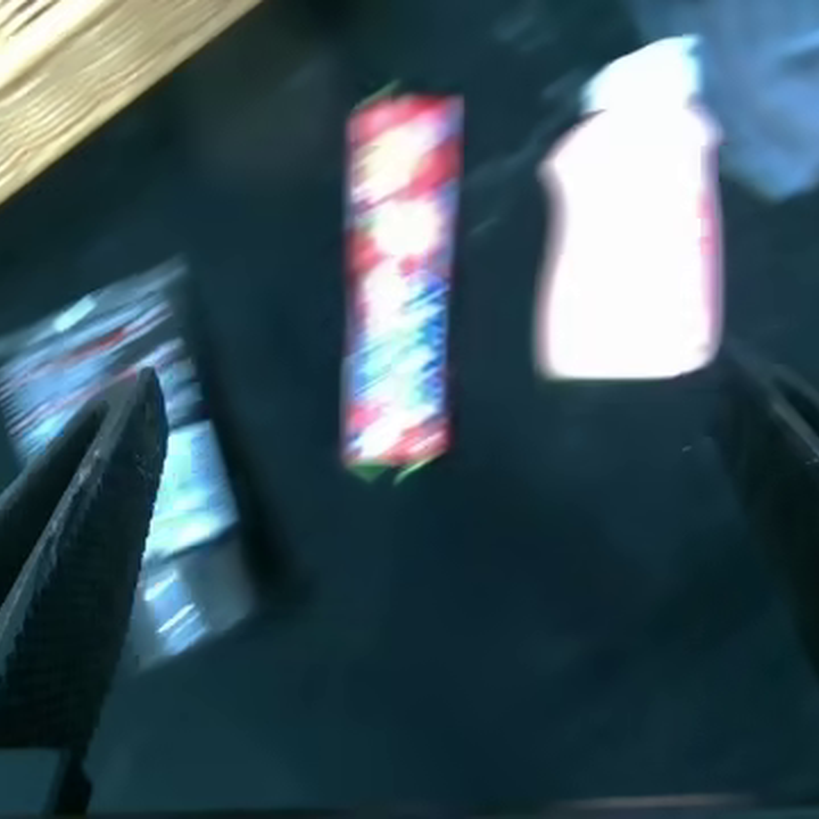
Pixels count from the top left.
Grasp planning: width of the candy stick at pixel (403, 278) (inches)? Reply in plain English. -> For the candy stick at pixel (403, 278), the width is 1.4 in.
how long is the thing, the candy stick at pixel (403, 278)
Answer in inches. Reply in plain English. -> The longest visible dimension of the candy stick at pixel (403, 278) is 5.3 in.
Using depth, how far is the tube at pixel (194, 487) from the candy stick at pixel (403, 278) (inches)? Reply in plain English. -> The 3D distance between the tube at pixel (194, 487) and the candy stick at pixel (403, 278) comes to 4.0 in.
